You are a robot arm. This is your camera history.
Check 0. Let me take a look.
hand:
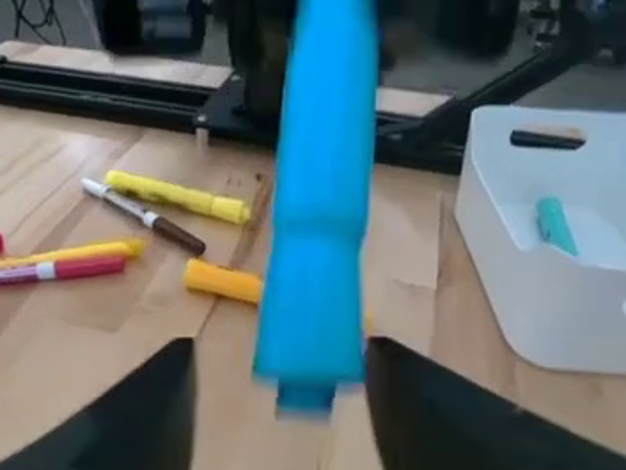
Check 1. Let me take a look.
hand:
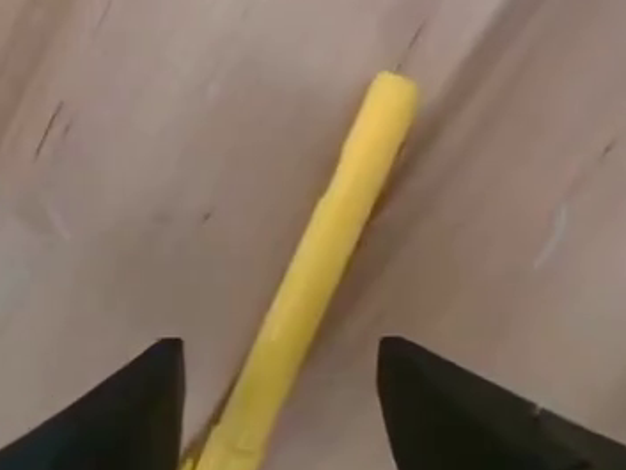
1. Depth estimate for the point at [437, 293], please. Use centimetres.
Its depth is about 11.6 cm.
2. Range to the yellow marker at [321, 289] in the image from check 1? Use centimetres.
10.7 cm or so.
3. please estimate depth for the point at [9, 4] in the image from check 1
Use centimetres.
The point at [9, 4] in the image from check 1 sits about 9.9 cm away.
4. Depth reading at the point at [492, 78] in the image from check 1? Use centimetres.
It's 11.0 cm away.
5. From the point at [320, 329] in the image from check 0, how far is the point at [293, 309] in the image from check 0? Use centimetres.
I get 0.5 cm.
